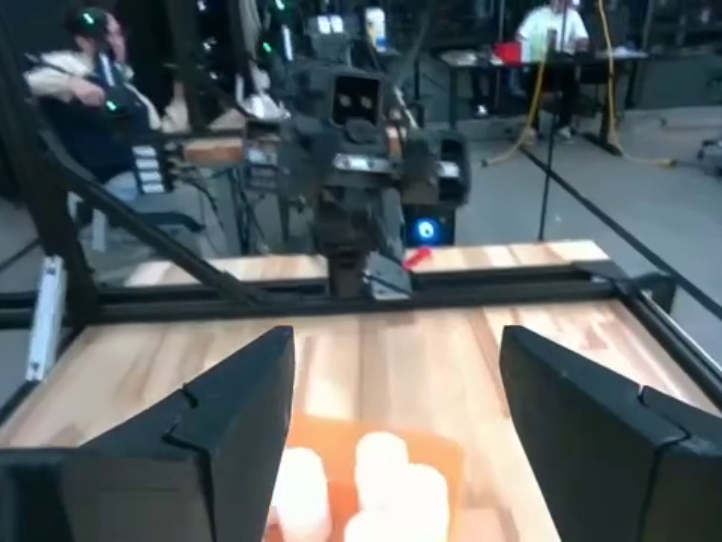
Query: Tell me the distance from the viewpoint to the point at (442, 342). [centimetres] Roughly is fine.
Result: 59 cm
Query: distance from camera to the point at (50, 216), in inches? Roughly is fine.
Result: 23 in
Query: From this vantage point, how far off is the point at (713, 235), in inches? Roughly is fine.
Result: 101 in
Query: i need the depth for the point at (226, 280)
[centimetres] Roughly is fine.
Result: 64 cm
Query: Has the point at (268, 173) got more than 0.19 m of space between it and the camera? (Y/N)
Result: Y
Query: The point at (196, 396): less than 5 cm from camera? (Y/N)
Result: N
